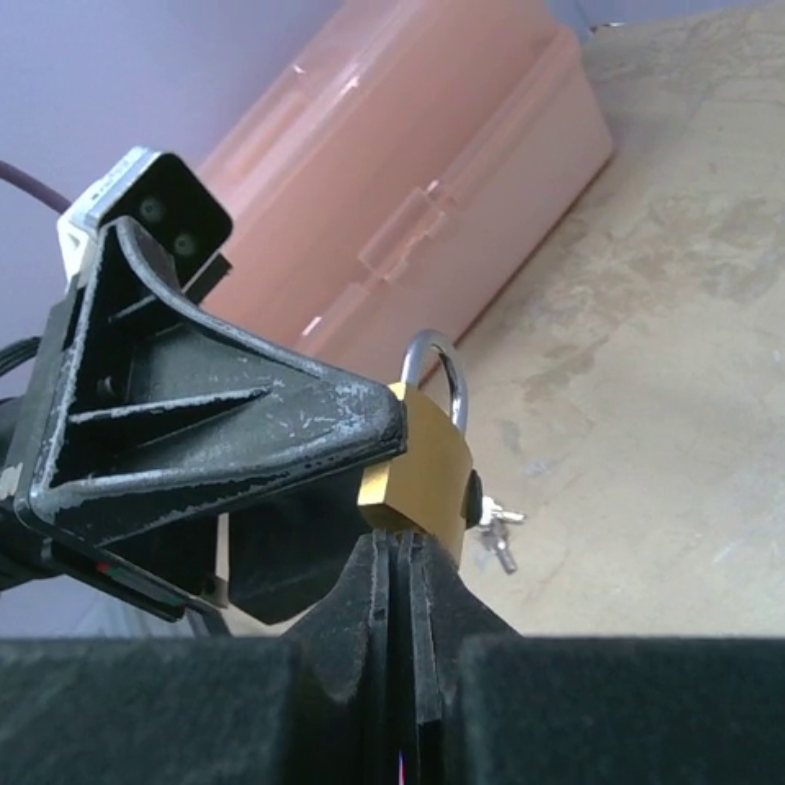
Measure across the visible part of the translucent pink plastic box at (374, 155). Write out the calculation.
Actual size ≈ 25.2 cm
Opposite edges: (281, 77), (514, 271)
Size in pixels = √((514 - 281)² + (271 - 77)²) = 303 px
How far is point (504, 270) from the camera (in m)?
0.592
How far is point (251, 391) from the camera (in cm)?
16.6
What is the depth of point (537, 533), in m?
0.443
